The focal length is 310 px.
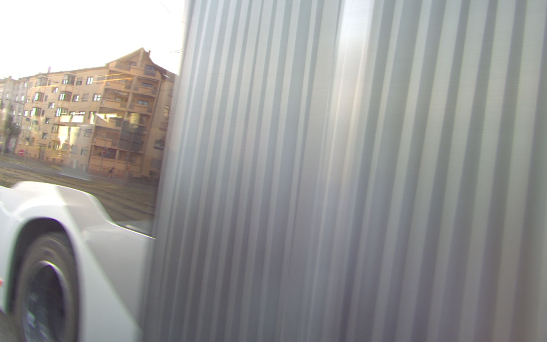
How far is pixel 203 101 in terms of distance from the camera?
1.28 m

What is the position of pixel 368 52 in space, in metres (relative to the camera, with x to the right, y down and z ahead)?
(0.32, -0.39, 1.05)

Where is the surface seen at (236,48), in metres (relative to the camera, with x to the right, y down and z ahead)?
(-0.15, -0.49, 1.32)

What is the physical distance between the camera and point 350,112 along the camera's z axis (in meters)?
1.06

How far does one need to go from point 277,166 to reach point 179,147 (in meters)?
0.41

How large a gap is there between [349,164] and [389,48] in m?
0.40

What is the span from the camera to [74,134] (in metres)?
2.04

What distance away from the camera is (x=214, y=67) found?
123 cm

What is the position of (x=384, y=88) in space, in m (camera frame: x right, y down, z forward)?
(0.37, -0.27, 1.04)

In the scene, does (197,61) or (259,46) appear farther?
(197,61)

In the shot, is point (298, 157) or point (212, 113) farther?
point (212, 113)

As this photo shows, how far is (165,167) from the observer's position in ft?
4.54

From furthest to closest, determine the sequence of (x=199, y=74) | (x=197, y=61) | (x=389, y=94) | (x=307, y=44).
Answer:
(x=197, y=61), (x=199, y=74), (x=307, y=44), (x=389, y=94)

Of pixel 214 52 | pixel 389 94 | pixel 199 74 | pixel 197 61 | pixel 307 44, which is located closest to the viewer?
pixel 389 94

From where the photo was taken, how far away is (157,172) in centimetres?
147

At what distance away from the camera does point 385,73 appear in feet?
3.36

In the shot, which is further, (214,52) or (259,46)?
(214,52)

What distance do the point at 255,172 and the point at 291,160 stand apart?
0.53 ft

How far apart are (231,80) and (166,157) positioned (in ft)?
1.49

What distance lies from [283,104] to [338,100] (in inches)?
12.1

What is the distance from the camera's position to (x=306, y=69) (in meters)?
1.15

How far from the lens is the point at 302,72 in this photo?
3.89 ft

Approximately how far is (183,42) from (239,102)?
14.3 inches
